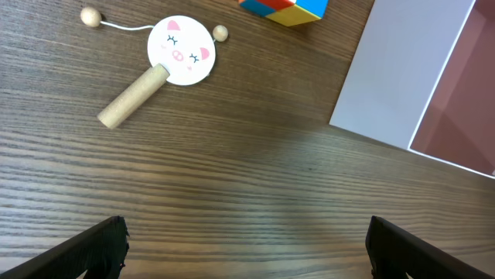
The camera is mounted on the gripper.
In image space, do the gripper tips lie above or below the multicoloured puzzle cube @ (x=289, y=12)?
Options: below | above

below

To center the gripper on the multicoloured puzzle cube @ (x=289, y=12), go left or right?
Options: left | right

right

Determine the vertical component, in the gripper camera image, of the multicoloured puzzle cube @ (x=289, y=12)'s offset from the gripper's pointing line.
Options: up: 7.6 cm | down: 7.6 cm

up: 7.6 cm

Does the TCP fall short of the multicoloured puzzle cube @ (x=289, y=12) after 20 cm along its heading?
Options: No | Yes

No

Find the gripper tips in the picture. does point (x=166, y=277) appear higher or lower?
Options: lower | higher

lower

